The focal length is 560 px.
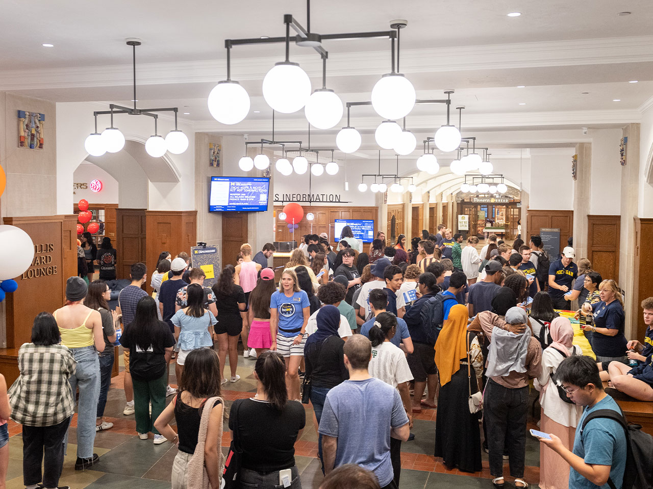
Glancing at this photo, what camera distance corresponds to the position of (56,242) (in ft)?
23.2

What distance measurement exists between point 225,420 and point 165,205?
259 inches

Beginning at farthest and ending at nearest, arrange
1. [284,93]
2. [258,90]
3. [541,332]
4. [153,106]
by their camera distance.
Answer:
[153,106] → [258,90] → [541,332] → [284,93]

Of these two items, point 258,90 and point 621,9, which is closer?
point 621,9

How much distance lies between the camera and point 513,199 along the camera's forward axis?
3856 centimetres

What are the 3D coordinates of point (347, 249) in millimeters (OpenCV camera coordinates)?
(302, 69, 7973)

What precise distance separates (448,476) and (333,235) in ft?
50.6

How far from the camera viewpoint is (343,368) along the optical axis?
12.9ft

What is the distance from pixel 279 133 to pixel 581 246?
6.32m

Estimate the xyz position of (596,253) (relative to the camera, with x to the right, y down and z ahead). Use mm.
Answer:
(5150, 180, 10672)

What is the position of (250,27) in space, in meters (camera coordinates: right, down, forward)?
(-0.63, -1.82, 4.69)

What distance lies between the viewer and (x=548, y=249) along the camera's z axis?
14.7 metres

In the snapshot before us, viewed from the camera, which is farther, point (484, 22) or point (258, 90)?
point (258, 90)

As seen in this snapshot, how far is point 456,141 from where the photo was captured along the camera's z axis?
5250 mm

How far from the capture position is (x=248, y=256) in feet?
26.3

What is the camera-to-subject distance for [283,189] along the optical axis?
21.0 metres

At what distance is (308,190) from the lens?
2072 centimetres

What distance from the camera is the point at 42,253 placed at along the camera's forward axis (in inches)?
269

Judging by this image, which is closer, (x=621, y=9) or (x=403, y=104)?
(x=403, y=104)

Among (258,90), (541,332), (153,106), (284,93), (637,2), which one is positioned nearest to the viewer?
(284,93)

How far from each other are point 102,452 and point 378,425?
3.22m

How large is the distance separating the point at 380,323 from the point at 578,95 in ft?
18.5

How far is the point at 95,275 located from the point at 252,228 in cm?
819
